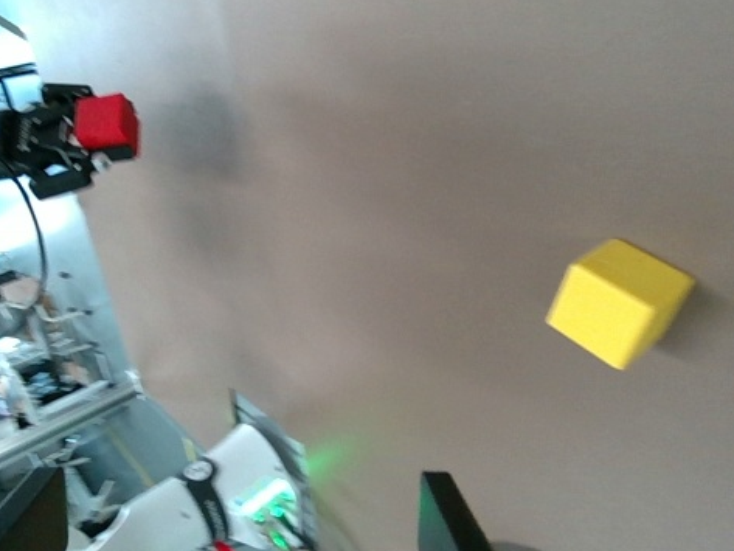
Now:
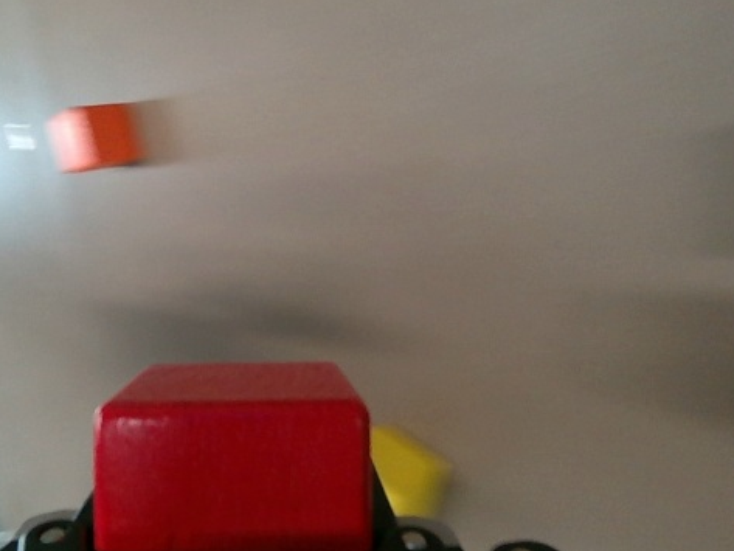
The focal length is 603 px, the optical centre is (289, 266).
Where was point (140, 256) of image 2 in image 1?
[319, 74]
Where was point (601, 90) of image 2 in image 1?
out of view
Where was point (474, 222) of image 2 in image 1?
out of view
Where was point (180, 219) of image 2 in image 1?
[376, 24]
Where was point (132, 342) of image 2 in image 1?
[301, 170]
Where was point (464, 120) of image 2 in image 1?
out of view
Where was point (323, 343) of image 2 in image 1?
[556, 150]
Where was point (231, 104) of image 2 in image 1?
out of view
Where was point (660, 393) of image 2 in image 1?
out of view
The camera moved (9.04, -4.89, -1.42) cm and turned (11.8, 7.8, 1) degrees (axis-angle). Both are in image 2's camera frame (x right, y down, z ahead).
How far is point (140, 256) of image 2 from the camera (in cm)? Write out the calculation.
In image 1: (319, 74)
Lens distortion: small
Corrected for the turn = (319, 74) rotated by (-11.8, -7.8, -1) degrees = (235, 204)
Shift in x = 235 − 140 = 95 px
Pixels from centre = 235 − 289 = -54 px
Depth = (focal length × move right − pixels from centre × move ahead) ÷ shift = (603 × 9.04 − (-54) × (-1.42)) ÷ 95 = (5451.12 − 76.68) ÷ 95 = 5374.44 ÷ 95 = 56.6 cm
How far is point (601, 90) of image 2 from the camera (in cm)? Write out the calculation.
In image 1: out of view, so can't triangulate
Depth by eye ≈ 25.6 cm
